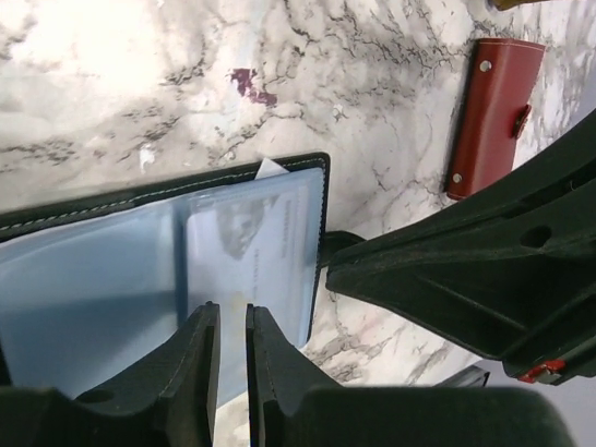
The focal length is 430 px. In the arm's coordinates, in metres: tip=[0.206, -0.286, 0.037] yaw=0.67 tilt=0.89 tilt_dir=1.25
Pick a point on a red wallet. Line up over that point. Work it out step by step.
Red wallet: at (507, 62)
Spot straight below the gripper: (205, 300)
Offset right in the image ≈ 0.238 m
Offset up in the image ≈ 0.081 m
Image right, in the arm's axes = (cos(yaw), sin(yaw)) = (cos(0.67), sin(0.67)) = (0.784, 0.621)
Image up, in the arm's axes = (-sin(yaw), cos(yaw)) = (-0.621, 0.784)
Move = offset right × image right + offset up × image up = 0.238 × (0.784, 0.621) + 0.081 × (-0.621, 0.784) = (0.136, 0.211) m
New position = tip + move = (0.206, -0.286) + (0.136, 0.211) = (0.342, -0.075) m
Length of the move = √(0.136² + 0.211²) = 0.251 m
Lined up before the move (within 0.02 m)? 0.251 ≥ 0.02, so no
